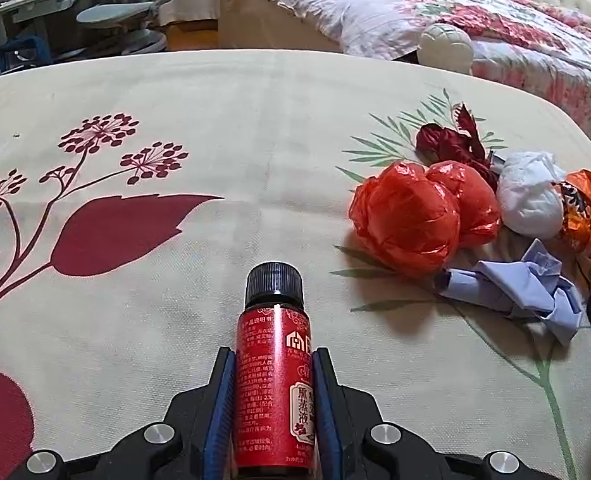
Question: From the camera, how far is the point at (8, 148)?
Answer: 0.225 m

Question: Can you estimate how far the point at (8, 148) is from the point at (320, 360)?
Answer: 0.268 m

Question: the point at (70, 366) further than 0.05 m from cam
(Y/N)
Answer: Y

Question: Distance of the point at (70, 366) relative to the point at (156, 383)?
Answer: 0.035 m

Question: what depth is the point at (177, 38) at
Answer: 2.328 m

Question: Estimate the distance from the camera to the point at (529, 372).
Answer: 0.132 m

